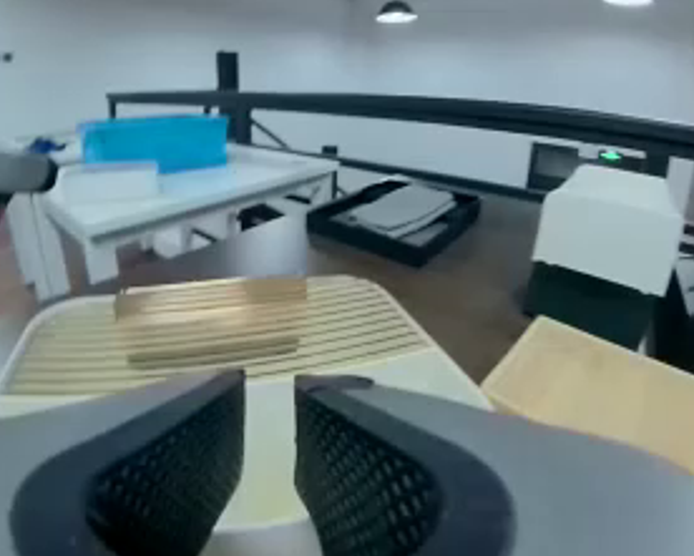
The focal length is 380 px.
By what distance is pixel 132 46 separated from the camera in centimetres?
324.1

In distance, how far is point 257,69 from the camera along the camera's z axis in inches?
175.35

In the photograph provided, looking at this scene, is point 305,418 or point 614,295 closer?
point 305,418

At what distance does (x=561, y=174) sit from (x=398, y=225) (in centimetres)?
573.5

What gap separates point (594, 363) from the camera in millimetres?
288

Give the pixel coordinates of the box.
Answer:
(672,416)

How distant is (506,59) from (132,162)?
522.8 centimetres

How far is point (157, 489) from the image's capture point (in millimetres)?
73

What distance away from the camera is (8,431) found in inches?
2.32

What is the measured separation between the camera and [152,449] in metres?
0.070

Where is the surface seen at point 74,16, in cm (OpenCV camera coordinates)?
(-280.1, -265.2, 267.1)

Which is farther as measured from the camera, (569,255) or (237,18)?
(237,18)

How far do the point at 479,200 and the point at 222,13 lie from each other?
470.4 centimetres

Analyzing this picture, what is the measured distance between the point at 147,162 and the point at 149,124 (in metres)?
0.139

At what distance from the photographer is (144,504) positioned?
69 millimetres

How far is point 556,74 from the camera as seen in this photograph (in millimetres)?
4228

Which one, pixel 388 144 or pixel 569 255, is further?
pixel 388 144

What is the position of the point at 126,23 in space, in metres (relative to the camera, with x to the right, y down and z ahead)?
(-2.373, -2.747, 3.086)
